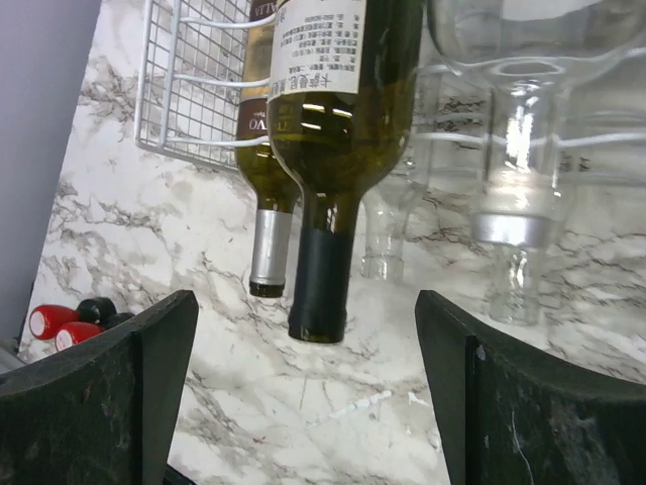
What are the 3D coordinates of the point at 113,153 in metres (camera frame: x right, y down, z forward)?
(-0.239, -0.102, 0.499)

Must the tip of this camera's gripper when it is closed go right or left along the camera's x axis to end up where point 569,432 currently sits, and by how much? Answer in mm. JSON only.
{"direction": "right", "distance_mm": 38}

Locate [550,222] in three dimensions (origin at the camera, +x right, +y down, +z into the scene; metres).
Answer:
(0.094, -0.008, 0.181)

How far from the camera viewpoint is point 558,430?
61mm

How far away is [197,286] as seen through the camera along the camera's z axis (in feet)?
1.441

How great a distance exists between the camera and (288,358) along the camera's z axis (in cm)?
39.3

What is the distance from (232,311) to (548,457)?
1.240 feet

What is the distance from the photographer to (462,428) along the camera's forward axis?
102 millimetres

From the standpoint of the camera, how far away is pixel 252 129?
320mm

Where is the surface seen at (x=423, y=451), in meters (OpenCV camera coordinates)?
(0.078, 0.163, 0.339)

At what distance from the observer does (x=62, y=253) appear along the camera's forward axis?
1.734 feet

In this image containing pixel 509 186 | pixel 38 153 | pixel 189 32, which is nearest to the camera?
pixel 509 186

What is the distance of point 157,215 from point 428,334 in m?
0.395

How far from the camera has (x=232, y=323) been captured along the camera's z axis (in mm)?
420

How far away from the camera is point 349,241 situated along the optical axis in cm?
22.1

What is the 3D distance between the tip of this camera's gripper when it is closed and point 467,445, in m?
0.068

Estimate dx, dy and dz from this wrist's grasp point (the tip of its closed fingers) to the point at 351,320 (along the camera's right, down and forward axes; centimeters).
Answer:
(2.9, 4.6, 22.0)

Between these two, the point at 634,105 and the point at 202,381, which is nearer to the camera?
the point at 634,105

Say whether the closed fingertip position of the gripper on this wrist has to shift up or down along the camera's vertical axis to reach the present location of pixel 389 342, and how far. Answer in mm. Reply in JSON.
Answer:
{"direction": "down", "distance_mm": 61}

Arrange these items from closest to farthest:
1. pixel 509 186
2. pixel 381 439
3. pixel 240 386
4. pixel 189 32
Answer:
pixel 509 186
pixel 381 439
pixel 240 386
pixel 189 32

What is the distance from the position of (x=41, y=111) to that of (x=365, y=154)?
0.512m

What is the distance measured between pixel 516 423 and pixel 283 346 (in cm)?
33.5

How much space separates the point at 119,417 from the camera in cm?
9.4

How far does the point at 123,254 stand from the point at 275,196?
0.788 ft

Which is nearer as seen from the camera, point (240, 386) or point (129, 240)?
point (240, 386)

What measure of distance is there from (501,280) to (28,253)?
0.583 meters

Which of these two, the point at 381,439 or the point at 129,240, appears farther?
the point at 129,240
